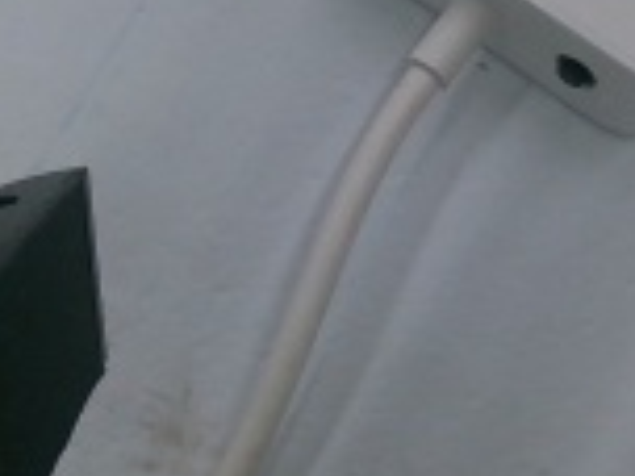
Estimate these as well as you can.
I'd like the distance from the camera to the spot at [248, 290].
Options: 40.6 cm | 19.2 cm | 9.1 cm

19.2 cm

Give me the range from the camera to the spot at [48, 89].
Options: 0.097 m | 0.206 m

0.206 m

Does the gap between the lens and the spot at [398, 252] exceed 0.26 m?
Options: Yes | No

No

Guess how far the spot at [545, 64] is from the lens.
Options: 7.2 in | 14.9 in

7.2 in

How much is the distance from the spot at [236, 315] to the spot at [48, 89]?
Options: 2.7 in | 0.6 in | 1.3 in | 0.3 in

2.7 in

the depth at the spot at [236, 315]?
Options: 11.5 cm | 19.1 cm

19.1 cm

